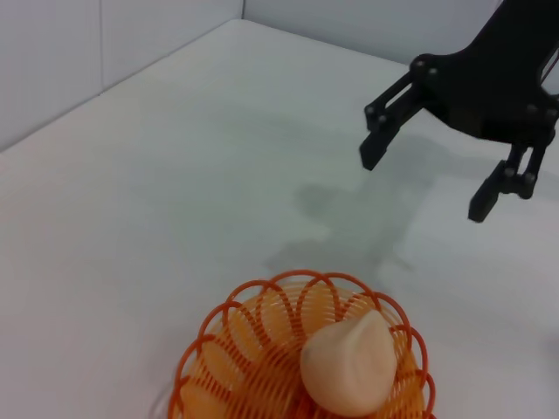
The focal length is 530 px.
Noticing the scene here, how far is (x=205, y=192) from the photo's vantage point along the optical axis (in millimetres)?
489

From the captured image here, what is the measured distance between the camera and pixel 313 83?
72.2cm

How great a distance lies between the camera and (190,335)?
0.359 m

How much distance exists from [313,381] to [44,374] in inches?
6.33

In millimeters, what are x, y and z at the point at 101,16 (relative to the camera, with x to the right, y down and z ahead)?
(-176, -201, 551)

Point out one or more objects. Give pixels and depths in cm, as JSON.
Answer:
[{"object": "basket", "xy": [263, 350], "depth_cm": 33.1}, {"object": "pastry", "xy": [348, 363], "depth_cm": 28.0}]

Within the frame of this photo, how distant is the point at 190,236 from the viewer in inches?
17.24

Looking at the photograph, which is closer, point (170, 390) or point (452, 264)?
point (170, 390)

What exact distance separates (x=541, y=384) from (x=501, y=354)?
31mm

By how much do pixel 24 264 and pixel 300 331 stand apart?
0.205 m

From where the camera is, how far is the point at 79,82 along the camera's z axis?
560mm

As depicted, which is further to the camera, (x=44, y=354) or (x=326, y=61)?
(x=326, y=61)

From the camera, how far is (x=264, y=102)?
25.68 inches

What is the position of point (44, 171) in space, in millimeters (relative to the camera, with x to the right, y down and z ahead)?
(-203, -36, 474)

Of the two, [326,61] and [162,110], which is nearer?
[162,110]

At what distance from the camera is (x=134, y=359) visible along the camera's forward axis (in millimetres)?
338

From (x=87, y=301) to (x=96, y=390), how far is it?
0.234ft

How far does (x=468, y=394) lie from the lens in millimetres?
357
